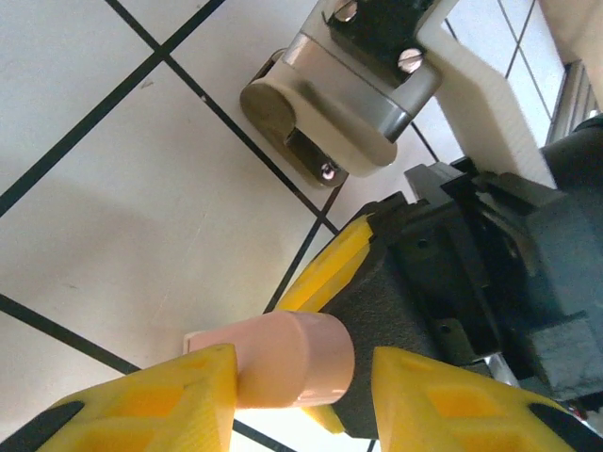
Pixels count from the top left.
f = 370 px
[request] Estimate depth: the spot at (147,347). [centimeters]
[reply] I'd say 13.3 centimeters.
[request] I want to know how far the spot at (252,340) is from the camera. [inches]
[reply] It's 3.9 inches away.
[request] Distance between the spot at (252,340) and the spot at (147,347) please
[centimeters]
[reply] Approximately 5.6 centimeters.
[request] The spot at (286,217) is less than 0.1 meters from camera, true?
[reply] no
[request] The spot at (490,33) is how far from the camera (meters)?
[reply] Close to 0.323 meters.
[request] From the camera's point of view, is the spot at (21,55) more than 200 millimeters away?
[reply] no
